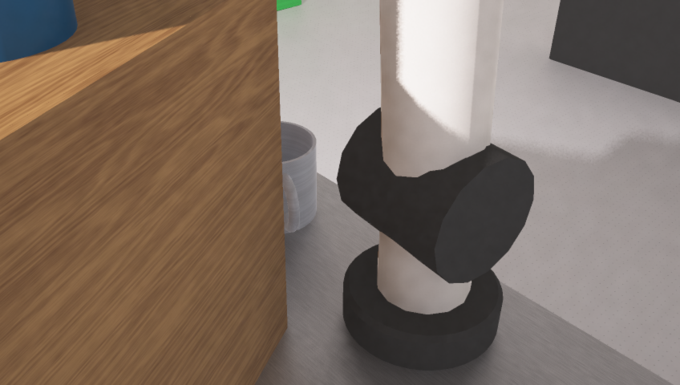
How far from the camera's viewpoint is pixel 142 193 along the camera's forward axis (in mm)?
297

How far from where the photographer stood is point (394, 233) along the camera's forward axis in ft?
1.507

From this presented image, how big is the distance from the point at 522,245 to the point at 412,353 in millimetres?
1275

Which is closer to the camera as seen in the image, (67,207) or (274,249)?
(67,207)

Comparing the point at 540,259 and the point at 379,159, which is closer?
the point at 379,159

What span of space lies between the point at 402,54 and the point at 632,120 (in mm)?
2128

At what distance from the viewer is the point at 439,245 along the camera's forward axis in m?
0.426

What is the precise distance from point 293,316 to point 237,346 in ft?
0.357

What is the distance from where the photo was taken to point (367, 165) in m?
0.465

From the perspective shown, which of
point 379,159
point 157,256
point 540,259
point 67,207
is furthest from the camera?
point 540,259

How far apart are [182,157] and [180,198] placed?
21 mm

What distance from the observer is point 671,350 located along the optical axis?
1403 millimetres

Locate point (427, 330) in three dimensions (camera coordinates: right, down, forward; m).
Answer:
(0.063, 0.098, 0.485)

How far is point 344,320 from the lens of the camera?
0.535m

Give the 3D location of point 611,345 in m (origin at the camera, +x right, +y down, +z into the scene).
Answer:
(0.565, 0.318, 1.414)

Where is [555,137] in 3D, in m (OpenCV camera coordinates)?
(0.691, -0.176, 2.181)

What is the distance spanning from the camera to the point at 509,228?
47.1 centimetres

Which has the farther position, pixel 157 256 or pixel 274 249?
pixel 274 249

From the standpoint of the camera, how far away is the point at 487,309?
1.656 ft

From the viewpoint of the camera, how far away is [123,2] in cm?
33.0

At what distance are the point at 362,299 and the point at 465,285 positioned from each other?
78mm

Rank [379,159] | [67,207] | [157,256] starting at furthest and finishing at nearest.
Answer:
[379,159], [157,256], [67,207]

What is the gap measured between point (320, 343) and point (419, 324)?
0.081 metres
